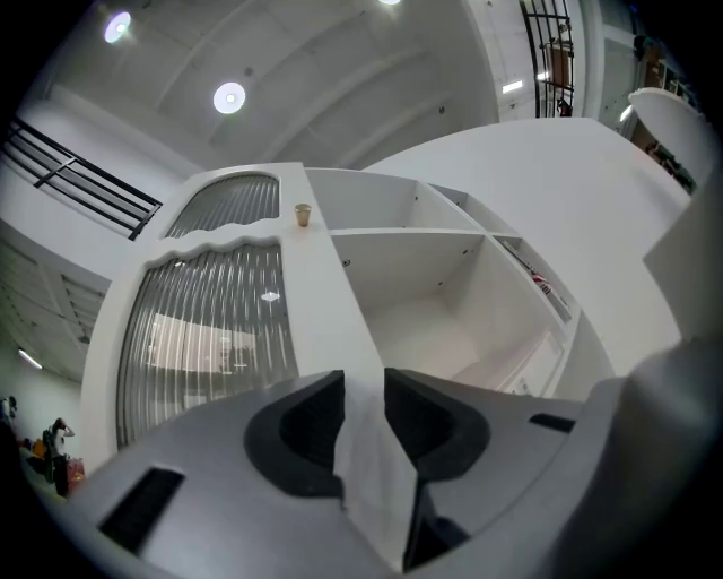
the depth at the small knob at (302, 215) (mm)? Looks like 164 mm.
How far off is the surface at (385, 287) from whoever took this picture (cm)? I'd say 37.5 cm.
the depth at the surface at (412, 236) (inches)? Looks like 11.1 in.
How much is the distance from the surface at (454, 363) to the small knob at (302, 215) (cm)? About 46.8 cm.
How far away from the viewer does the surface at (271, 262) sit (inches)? I'd say 6.1 in.
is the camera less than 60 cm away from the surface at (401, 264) yep
